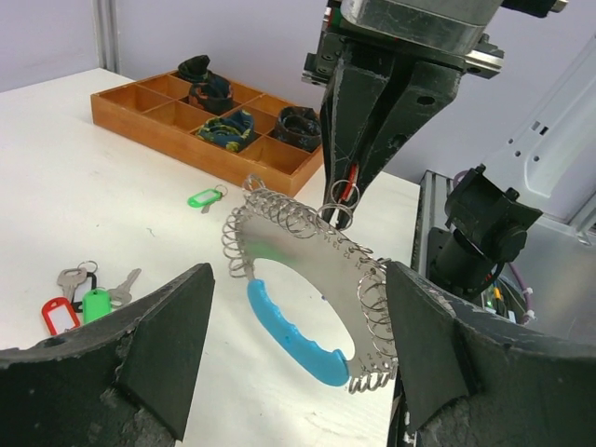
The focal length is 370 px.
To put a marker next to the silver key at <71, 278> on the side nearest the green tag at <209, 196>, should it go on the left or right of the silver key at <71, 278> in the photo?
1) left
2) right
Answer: 2)
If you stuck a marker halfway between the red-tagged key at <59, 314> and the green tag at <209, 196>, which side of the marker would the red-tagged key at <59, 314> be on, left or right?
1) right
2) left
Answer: 2)
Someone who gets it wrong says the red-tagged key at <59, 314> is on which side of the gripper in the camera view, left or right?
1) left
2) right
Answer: 2)
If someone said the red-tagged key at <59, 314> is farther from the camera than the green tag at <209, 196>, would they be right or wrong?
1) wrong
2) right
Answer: 1)
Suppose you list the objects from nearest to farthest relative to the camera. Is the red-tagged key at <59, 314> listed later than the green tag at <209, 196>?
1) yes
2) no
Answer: 2)
